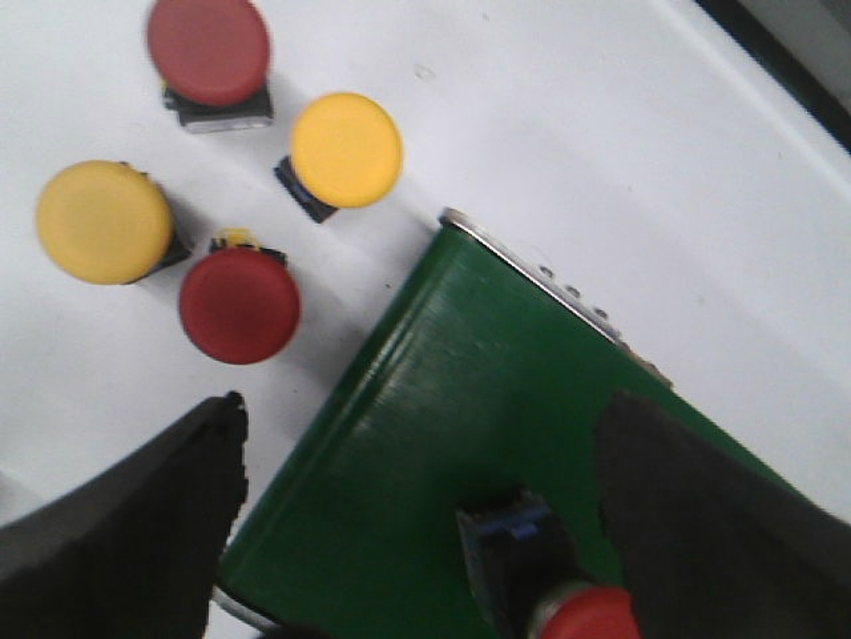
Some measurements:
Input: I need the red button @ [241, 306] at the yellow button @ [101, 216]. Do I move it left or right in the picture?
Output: left
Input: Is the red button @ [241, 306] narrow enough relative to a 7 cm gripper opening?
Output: yes
